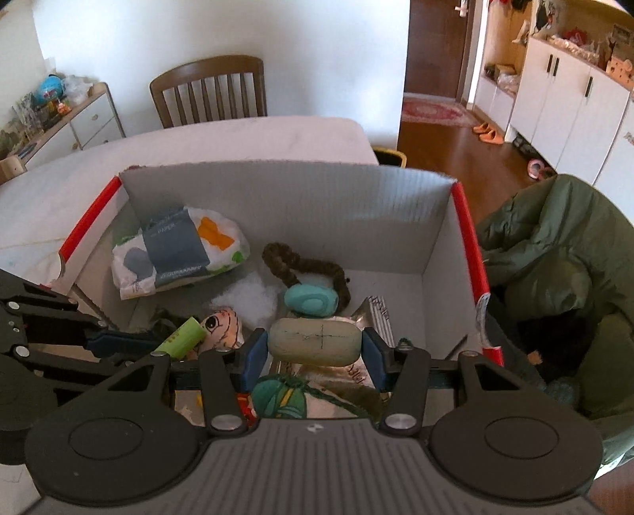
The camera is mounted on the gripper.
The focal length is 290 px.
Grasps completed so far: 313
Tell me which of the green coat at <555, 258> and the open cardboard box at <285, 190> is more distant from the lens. The green coat
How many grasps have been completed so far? 313 grasps have been completed so far.
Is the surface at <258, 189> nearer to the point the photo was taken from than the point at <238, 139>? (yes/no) Yes
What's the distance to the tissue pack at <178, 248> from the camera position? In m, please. 0.212m
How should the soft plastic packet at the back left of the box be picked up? Grip it gently around the middle so the thin plastic wrapping doesn't get crushed or torn.
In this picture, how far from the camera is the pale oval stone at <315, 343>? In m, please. 0.138m
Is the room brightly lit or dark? Brightly lit
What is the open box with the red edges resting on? A pale-topped table
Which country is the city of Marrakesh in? Marrakesh is in Morocco.
